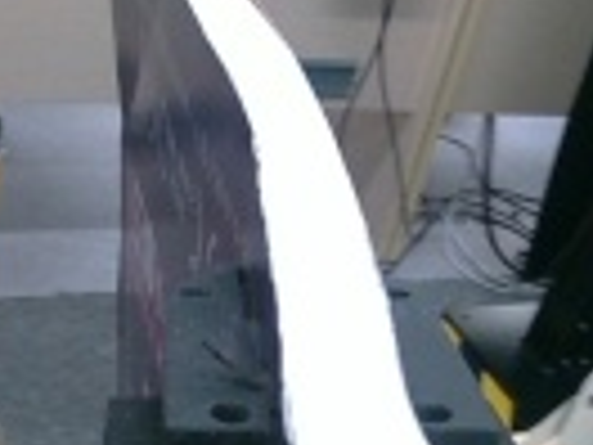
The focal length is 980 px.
Give me the range from the camera to the point at (321, 29). [feet] Roughly is fine. Number only.
5
Give me the range from the camera to the point at (550, 352). [feet] Roughly is fine. Number only.
6
Give me the range from the camera to the point at (96, 132). [feet] Roughly is fine. Number only.
7
Give me the range from the camera to the point at (550, 375). [feet] Roughly is fine. Number only.
6
The point at (541, 433) nearer to the lens than the point at (253, 352)?
No.
how far is it the point at (541, 433) to the point at (550, 375)
[feet] Roughly is fine. Number only.
4
What's the length of the vector from the point at (393, 424) to the point at (96, 132) (feet)? Roughly is fine. Number only.
7
Give an estimate of the distance between the point at (253, 352) and the point at (550, 352). [feet] Roughly is fine. Number only.
6
